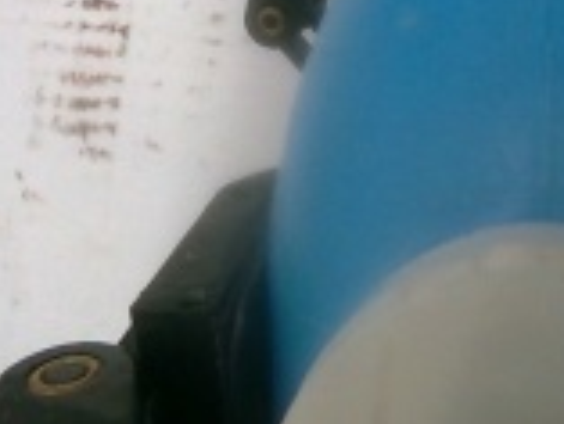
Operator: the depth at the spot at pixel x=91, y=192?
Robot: 0.372m
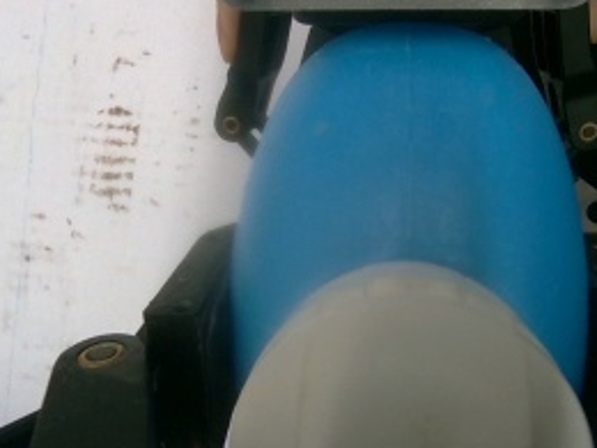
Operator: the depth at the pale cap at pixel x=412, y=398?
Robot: 0.052m
